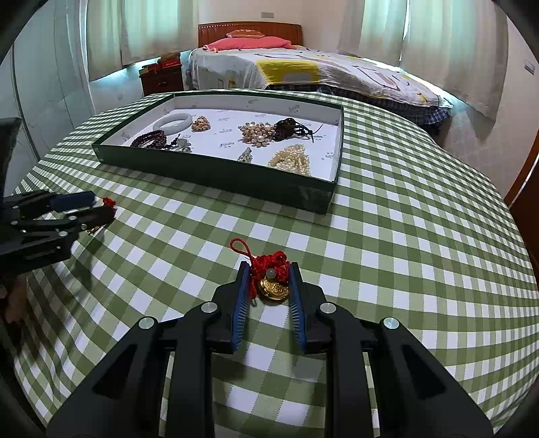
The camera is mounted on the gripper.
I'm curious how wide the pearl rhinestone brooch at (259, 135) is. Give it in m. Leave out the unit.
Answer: 0.039
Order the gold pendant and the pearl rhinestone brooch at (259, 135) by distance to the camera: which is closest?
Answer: gold pendant
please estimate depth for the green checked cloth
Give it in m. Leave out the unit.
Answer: 0.154
